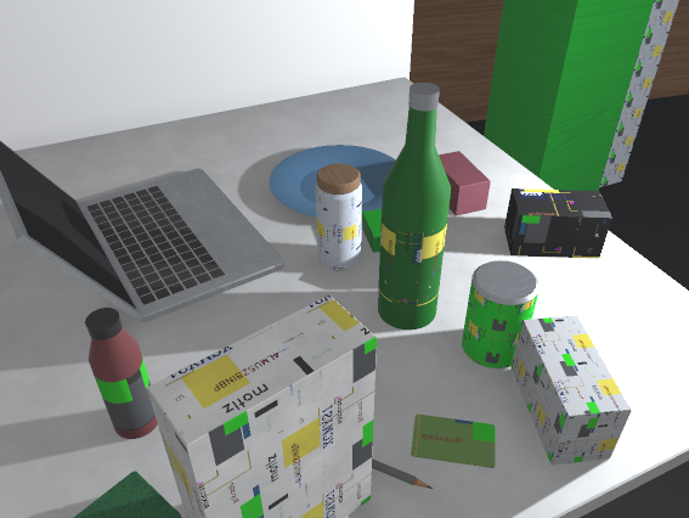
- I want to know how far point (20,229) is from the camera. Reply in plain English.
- Around 0.666 meters.
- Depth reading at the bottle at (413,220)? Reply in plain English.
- That's 0.687 meters.
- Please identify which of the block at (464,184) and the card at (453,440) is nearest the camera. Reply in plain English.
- Pretty sure it's the card.
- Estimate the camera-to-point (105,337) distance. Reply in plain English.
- Roughly 0.587 meters.
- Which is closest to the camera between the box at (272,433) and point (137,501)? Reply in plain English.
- The box at (272,433) is nearer the lens.
